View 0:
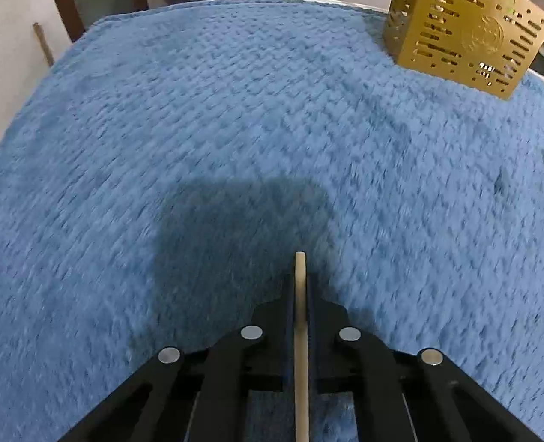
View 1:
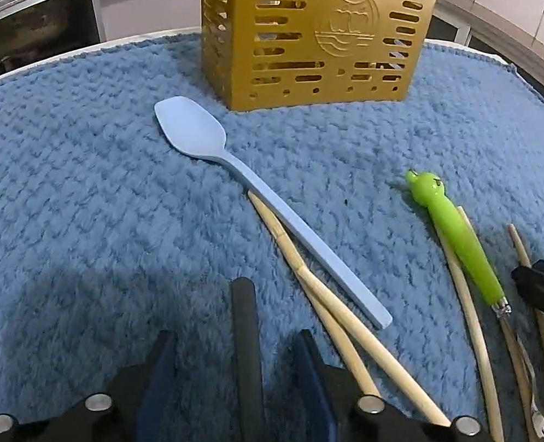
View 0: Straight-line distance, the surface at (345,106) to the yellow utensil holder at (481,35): 0.163 m.
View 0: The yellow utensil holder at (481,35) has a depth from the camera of 0.136 m.
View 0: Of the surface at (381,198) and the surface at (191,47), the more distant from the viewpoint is the surface at (191,47).
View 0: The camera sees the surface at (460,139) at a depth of 0.161 m.
